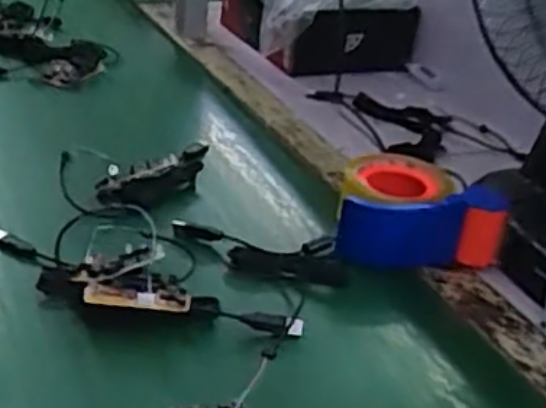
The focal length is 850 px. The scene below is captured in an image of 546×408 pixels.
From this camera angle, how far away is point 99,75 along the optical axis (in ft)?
3.585

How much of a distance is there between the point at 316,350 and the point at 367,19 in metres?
0.662

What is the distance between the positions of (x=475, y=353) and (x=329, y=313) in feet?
0.386

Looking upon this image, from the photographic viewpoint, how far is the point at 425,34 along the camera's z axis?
134.7 centimetres

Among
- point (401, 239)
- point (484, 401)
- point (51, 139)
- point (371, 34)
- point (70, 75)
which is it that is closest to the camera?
point (484, 401)

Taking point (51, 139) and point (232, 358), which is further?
point (51, 139)

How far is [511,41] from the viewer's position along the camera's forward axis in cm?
69.2

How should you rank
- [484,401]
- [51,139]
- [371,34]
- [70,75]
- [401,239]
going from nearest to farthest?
1. [484,401]
2. [401,239]
3. [51,139]
4. [70,75]
5. [371,34]

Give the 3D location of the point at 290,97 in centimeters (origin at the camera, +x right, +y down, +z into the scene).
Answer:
(2.2, -14.0, 114.5)

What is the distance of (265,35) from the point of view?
3.868ft

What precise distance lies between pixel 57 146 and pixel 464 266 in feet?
1.385

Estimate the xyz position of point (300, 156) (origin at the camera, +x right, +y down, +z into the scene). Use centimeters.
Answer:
(3.0, -5.3, 97.4)

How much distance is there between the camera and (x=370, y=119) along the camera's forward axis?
1116 mm

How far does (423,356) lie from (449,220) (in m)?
0.157

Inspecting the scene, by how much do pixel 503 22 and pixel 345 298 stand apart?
9.90 inches

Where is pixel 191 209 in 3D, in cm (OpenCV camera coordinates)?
(-8.0, 0.5, 83.5)

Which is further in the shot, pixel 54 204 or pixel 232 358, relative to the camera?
pixel 54 204

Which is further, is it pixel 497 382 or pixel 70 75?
pixel 70 75

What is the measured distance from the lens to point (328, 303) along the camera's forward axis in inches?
28.37

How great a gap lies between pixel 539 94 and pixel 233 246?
27.8cm

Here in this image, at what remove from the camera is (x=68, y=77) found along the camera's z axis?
1105 millimetres

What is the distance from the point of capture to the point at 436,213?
772mm

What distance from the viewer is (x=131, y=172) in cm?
81.6
